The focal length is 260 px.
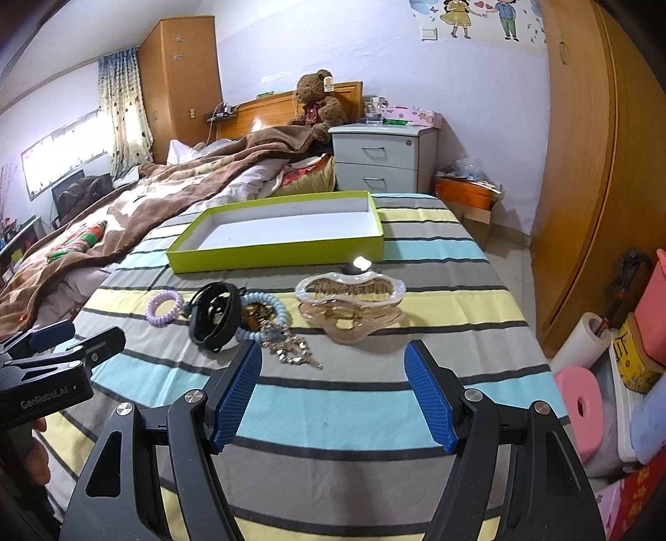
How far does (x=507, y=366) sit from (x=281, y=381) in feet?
0.584

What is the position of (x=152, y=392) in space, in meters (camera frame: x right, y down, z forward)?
(-0.153, 0.096, 0.164)

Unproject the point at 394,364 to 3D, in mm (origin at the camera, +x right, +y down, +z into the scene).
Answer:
(48, 63, 181)

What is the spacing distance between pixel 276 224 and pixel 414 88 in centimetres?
128.9

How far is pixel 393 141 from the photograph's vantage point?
88.9 cm

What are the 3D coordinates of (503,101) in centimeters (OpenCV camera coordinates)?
(87.0, -90.1, 83.0)

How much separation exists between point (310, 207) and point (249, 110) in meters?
1.837

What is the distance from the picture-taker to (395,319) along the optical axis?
20.3 cm

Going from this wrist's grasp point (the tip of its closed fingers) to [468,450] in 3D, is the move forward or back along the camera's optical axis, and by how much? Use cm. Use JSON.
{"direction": "back", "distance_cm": 7.9}

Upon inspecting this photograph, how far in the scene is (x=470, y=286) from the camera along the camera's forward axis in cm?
23.9

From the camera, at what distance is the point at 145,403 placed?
156 mm

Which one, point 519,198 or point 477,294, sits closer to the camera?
point 477,294

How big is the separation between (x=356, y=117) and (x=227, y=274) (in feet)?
4.388

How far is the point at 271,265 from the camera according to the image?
0.292 meters

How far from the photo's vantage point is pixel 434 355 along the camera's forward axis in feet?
0.599

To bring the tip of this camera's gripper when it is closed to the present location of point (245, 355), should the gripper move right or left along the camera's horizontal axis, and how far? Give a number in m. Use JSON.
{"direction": "left", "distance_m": 0.036}

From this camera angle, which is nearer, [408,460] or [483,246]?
[408,460]

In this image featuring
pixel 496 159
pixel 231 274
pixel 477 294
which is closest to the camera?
pixel 477 294

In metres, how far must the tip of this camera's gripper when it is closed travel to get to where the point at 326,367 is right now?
0.063

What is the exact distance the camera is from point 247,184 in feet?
2.584

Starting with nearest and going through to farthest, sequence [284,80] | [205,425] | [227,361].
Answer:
[205,425], [227,361], [284,80]

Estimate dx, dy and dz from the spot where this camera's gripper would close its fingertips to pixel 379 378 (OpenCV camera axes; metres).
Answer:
(0.034, 0.034, 0.045)

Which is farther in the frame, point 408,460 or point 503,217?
point 503,217

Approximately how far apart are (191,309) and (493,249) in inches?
54.14

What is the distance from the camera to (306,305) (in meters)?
0.207

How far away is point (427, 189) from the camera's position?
1.124m

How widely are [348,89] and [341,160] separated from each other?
56.4 cm
